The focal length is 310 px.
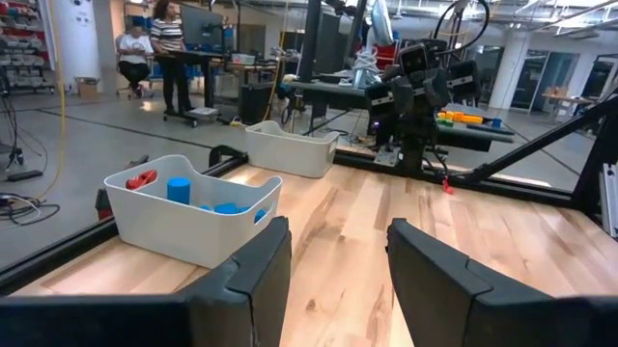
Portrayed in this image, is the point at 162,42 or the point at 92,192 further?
the point at 162,42

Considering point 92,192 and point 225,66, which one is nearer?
point 92,192

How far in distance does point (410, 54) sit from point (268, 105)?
3876 mm

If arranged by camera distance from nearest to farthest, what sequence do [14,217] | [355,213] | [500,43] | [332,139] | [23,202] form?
[355,213], [332,139], [14,217], [23,202], [500,43]

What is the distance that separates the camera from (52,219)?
6.376 ft

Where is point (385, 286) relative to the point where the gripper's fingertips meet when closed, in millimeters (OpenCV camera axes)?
(78, 112, 261)

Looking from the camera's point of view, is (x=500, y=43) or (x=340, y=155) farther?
(x=500, y=43)

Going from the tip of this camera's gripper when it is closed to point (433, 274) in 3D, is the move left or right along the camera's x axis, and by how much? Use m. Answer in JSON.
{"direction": "right", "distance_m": 0.018}

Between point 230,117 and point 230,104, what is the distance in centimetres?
45.9

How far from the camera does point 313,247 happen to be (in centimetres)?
43.5

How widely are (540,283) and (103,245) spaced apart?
563mm

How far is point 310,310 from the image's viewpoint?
12.75 inches

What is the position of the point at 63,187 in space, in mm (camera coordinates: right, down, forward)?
(-1886, 82, 2351)

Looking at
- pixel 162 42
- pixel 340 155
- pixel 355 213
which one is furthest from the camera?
pixel 162 42

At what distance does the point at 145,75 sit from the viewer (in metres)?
4.590

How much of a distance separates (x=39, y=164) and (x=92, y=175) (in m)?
0.557

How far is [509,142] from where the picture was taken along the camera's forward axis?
40.34 inches

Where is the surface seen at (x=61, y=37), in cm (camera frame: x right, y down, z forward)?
(-339.6, -190.0, 420.0)

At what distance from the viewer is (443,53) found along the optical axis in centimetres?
57.8

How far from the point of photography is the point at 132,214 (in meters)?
0.370

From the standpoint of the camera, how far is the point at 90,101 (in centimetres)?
500.7

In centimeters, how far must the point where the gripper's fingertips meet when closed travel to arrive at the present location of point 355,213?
44.2

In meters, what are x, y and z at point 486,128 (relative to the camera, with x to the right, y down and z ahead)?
(0.625, -0.172, 1.111)

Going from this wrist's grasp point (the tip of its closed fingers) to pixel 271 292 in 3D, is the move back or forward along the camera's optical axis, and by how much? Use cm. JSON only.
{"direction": "back", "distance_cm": 3.6}

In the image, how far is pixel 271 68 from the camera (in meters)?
4.707

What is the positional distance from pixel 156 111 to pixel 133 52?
876 mm

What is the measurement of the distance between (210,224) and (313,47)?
0.986 metres
